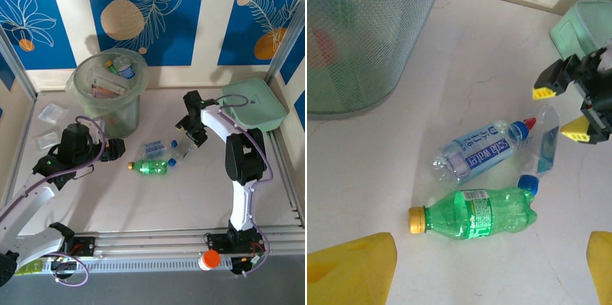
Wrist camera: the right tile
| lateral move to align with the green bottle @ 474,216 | 1.7 cm to the left |
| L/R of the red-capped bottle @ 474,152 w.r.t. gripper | left |
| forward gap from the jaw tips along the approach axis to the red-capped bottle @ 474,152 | 21.9 cm |
